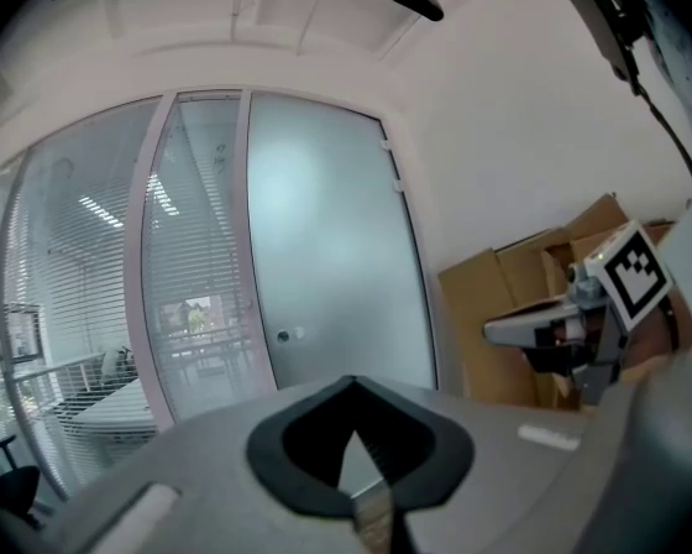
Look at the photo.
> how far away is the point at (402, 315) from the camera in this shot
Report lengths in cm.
90.5
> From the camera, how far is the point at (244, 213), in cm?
63.3
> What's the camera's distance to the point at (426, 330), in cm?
97.2
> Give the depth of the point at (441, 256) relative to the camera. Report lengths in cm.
105.9
